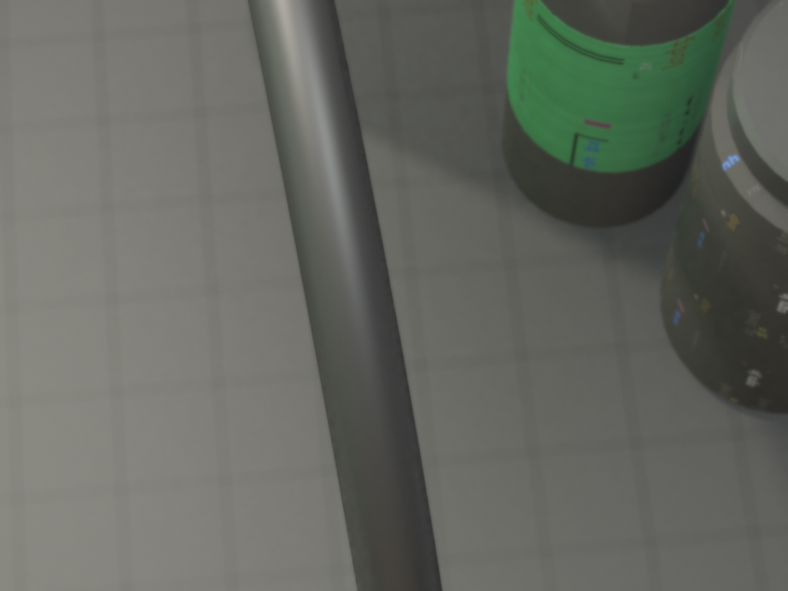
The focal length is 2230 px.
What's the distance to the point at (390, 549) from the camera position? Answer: About 37.1 centimeters
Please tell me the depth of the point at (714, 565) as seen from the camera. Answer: About 64.9 centimeters
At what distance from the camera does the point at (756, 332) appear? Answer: About 61.1 centimeters
